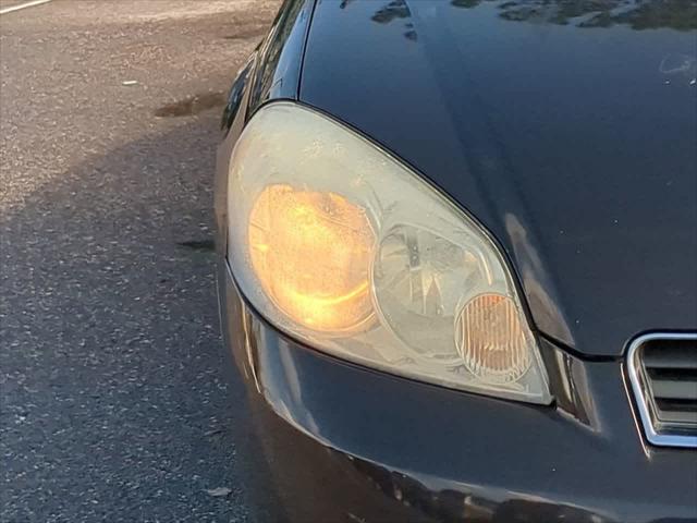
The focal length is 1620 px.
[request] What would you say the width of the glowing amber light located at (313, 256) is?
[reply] about 0.14 m
